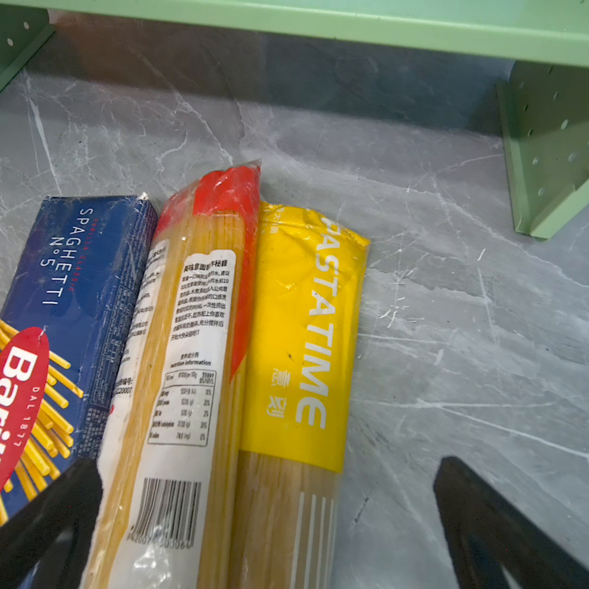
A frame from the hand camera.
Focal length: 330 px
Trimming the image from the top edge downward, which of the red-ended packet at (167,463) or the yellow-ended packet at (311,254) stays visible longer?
the red-ended packet

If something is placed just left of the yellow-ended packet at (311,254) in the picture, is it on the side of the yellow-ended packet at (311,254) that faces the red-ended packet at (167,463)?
yes

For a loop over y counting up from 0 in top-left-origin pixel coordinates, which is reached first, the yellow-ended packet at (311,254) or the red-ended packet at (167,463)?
the yellow-ended packet

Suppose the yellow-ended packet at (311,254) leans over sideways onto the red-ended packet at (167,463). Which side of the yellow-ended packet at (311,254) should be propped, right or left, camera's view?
left

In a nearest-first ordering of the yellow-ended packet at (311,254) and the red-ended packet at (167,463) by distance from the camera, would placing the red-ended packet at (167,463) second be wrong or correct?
wrong

